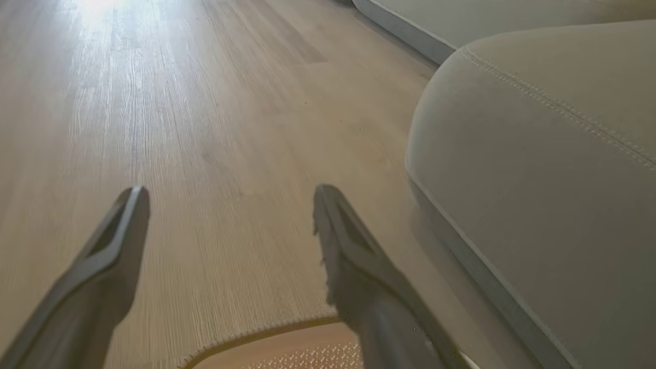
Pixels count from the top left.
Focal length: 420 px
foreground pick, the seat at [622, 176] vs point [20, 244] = seat at [622, 176]
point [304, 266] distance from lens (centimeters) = 72.1
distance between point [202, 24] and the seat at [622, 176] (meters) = 1.568
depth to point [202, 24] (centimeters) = 163.1
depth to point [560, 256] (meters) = 0.498
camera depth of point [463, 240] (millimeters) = 658
